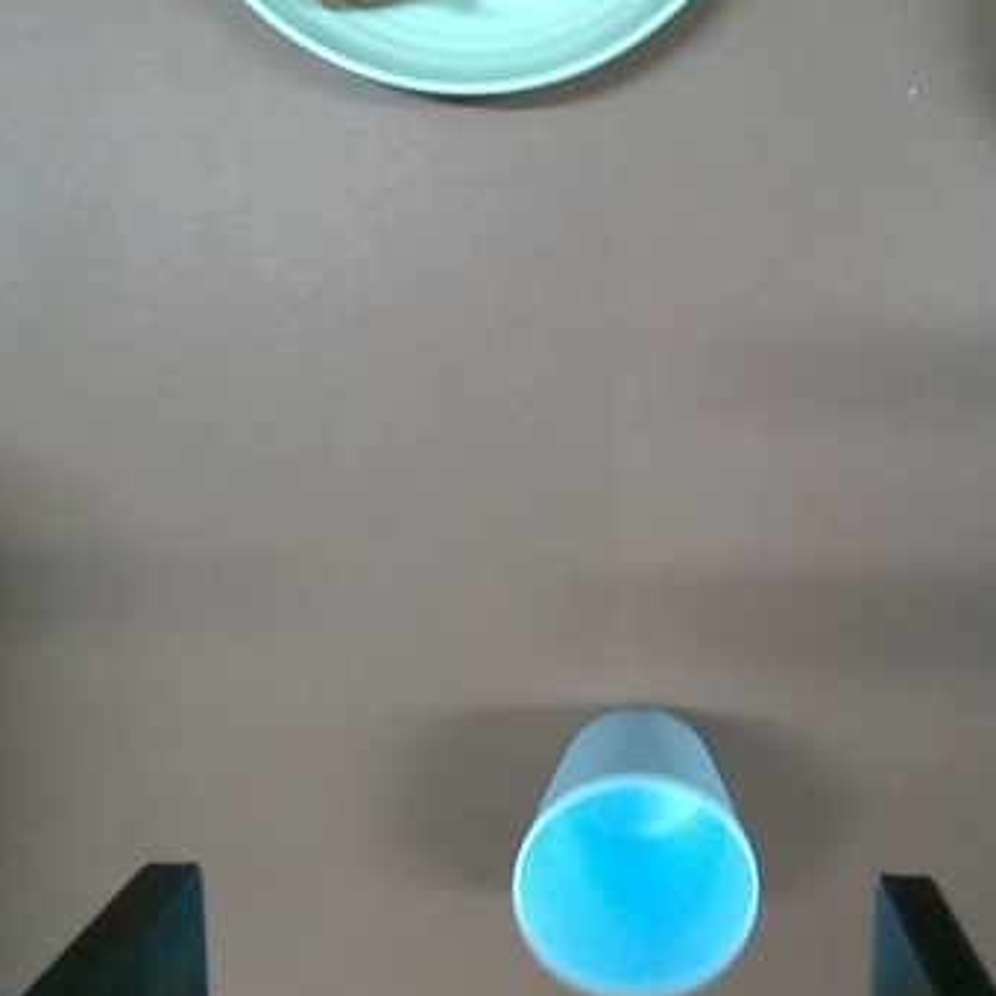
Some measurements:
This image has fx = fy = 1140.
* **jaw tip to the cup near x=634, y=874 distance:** 26 cm
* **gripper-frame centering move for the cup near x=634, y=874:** right 2 cm, down 10 cm
